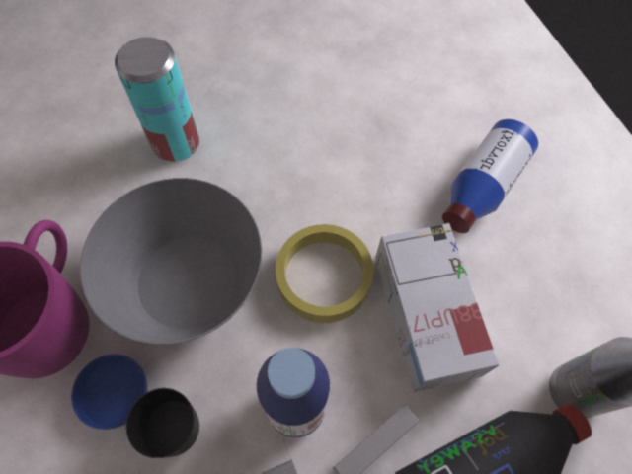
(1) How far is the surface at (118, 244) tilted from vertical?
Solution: approximately 26°
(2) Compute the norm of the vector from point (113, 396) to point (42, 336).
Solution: approximately 92 mm
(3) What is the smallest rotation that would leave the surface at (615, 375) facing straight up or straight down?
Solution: approximately 67°
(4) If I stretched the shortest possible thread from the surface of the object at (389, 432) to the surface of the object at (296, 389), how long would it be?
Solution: approximately 33 mm
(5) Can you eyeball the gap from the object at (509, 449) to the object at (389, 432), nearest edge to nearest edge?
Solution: approximately 16 mm
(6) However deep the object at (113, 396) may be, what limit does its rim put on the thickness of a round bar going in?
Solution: approximately 61 mm
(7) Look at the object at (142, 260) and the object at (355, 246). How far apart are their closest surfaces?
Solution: approximately 24 mm
